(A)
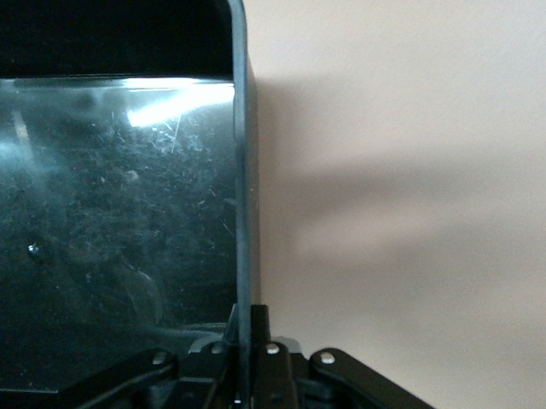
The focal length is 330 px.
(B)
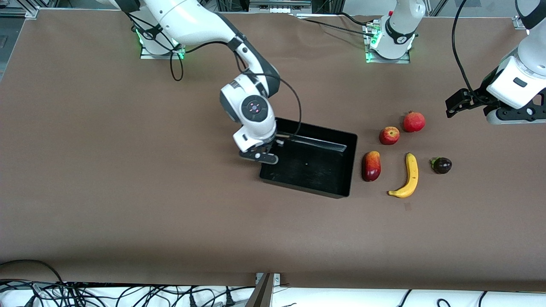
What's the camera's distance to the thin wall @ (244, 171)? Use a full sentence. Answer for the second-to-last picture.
The thin wall @ (244, 171) is at a depth of 10.2 cm.

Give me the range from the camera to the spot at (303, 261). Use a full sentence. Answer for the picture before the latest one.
The spot at (303, 261) is at a depth of 21.4 cm.

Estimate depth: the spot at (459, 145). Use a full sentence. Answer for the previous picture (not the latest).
From the lens, the spot at (459, 145) is about 19.5 cm away.

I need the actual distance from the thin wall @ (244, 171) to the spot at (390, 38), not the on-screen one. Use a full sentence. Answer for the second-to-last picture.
The distance separating the thin wall @ (244, 171) and the spot at (390, 38) is roughly 14.1 cm.

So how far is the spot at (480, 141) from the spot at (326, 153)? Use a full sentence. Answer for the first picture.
The actual distance between the spot at (480, 141) and the spot at (326, 153) is close to 9.1 cm.

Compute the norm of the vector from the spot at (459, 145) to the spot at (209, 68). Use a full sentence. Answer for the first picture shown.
Measured in 3D, the distance from the spot at (459, 145) to the spot at (209, 68) is 15.2 cm.

